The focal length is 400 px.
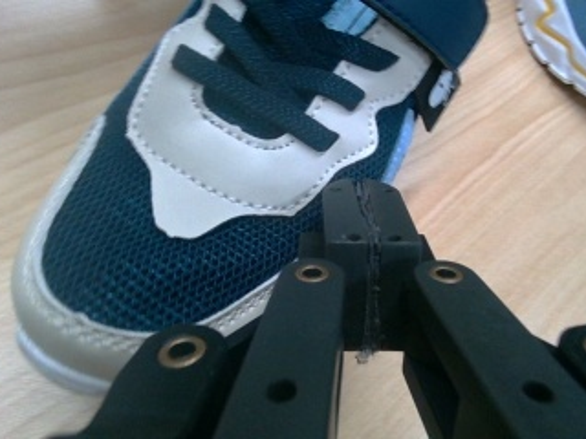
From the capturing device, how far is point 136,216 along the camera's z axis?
0.118 m

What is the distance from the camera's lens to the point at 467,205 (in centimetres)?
17.4

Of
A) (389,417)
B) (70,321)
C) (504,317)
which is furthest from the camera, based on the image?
(389,417)

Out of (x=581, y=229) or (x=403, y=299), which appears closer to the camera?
(x=403, y=299)

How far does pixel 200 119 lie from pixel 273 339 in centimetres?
8.8

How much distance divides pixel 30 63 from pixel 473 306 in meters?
0.178

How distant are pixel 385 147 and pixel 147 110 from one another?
3.12 inches

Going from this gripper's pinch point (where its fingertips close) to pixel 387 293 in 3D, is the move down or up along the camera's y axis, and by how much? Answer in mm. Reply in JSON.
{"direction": "down", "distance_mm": 21}

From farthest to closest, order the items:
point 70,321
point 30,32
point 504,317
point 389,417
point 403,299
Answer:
1. point 30,32
2. point 389,417
3. point 70,321
4. point 403,299
5. point 504,317

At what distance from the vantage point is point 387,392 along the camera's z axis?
0.133 metres

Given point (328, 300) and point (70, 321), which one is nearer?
point (328, 300)

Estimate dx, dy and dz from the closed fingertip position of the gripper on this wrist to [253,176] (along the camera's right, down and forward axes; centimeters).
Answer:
(-2.7, -0.9, 2.1)

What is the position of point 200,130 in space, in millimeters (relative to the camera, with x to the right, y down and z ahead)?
(-29, -28, 128)

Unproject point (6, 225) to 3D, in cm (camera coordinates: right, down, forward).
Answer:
(-9.0, 0.2, 13.4)

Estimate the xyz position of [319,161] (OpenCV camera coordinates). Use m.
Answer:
(0.009, -0.019, 0.133)

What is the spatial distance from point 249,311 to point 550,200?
16.5cm

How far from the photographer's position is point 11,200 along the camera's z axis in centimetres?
13.8

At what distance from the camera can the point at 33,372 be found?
0.118 metres

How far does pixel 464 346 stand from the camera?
0.185ft

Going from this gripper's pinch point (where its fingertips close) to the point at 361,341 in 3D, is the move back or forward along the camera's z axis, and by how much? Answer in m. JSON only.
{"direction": "back", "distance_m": 0.021}

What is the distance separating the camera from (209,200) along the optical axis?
0.406 ft

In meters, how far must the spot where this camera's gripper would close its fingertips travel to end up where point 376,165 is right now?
0.038

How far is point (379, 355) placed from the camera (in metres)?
0.138

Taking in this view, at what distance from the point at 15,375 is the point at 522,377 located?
128 millimetres

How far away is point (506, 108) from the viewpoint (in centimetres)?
20.9

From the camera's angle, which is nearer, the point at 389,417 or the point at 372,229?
the point at 372,229

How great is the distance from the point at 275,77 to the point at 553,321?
0.149 meters
